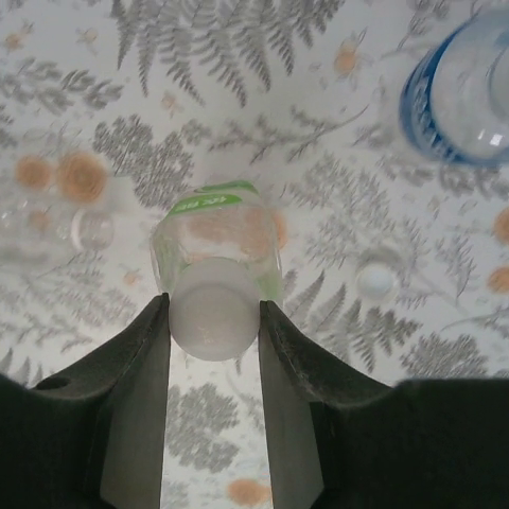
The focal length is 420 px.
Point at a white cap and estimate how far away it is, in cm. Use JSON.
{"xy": [213, 327], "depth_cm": 13.9}
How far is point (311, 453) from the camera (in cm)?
6.3
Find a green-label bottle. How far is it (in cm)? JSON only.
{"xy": [217, 239], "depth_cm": 18.6}
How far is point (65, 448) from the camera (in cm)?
5.4
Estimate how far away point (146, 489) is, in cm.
9.4
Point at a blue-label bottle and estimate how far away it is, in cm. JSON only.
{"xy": [474, 97], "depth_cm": 15.5}
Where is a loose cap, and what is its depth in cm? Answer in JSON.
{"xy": [374, 280], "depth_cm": 30.6}
